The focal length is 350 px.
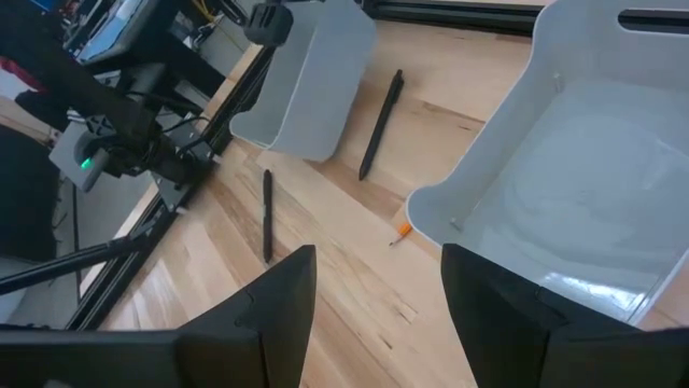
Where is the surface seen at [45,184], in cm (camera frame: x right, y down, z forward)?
(-325.4, -12.6, 375.6)

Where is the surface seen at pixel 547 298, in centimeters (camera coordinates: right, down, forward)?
(4.0, 2.0, 6.9)

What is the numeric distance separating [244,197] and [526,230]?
0.374 metres

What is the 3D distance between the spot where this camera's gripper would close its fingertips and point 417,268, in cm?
20.8

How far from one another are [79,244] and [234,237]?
3714 mm

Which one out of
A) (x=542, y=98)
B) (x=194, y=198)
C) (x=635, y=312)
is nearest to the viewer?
(x=635, y=312)

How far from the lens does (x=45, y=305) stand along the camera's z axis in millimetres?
3115

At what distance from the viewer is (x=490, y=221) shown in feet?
0.928

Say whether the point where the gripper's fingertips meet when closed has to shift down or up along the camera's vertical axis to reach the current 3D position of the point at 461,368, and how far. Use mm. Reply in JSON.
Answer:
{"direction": "down", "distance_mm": 106}

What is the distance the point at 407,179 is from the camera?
1.153 feet

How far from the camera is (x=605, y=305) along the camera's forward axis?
217 mm

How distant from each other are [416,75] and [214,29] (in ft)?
12.478

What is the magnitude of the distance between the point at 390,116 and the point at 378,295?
20.1 centimetres

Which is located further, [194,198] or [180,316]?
[194,198]

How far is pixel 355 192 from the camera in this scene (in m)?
0.385

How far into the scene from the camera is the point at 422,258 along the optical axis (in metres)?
0.307

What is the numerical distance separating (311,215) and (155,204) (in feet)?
1.251

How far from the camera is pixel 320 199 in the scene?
41.4 centimetres

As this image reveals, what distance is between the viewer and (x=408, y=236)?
32.4cm

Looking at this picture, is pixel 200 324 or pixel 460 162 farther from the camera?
pixel 460 162

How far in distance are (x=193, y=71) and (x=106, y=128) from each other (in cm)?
49.6

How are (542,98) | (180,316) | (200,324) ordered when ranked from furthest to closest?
(180,316)
(542,98)
(200,324)

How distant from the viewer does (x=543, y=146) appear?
28.2 centimetres

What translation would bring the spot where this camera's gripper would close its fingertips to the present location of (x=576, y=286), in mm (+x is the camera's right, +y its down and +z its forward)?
(143, 41, 122)

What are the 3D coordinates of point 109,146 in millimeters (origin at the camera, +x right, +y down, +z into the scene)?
(-348, -74, 510)

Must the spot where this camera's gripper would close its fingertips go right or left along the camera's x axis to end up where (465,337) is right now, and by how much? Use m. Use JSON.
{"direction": "right", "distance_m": 0.020}

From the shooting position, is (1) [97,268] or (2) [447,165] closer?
(2) [447,165]
